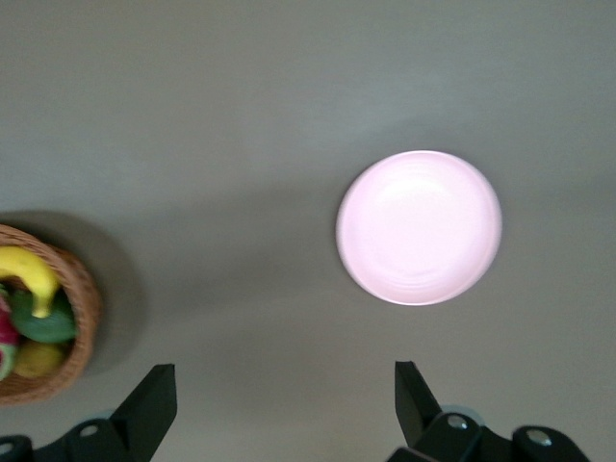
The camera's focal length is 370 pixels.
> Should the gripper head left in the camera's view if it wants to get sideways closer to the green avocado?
Yes
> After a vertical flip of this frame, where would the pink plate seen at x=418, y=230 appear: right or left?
Right
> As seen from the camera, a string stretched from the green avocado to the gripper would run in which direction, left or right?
Right
